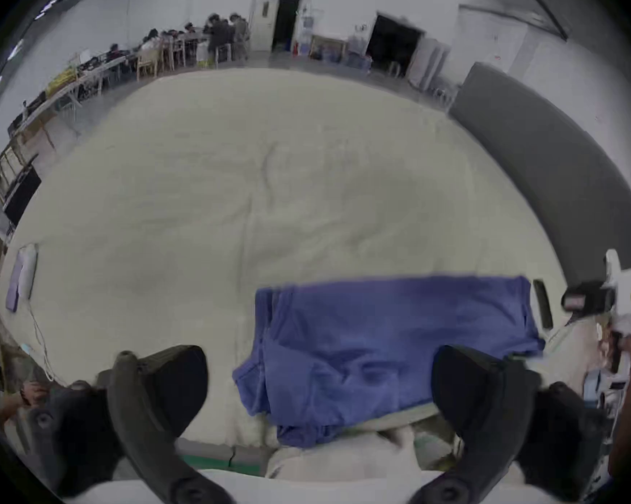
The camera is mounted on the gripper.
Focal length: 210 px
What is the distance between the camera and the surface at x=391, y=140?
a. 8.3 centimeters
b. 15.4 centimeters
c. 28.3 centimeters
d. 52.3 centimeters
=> d
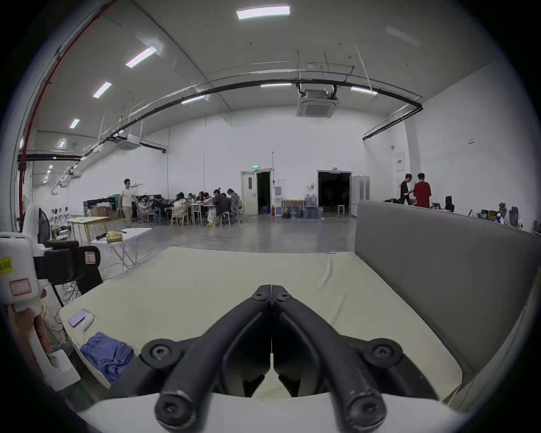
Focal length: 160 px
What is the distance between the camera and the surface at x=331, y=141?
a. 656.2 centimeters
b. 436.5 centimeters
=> a
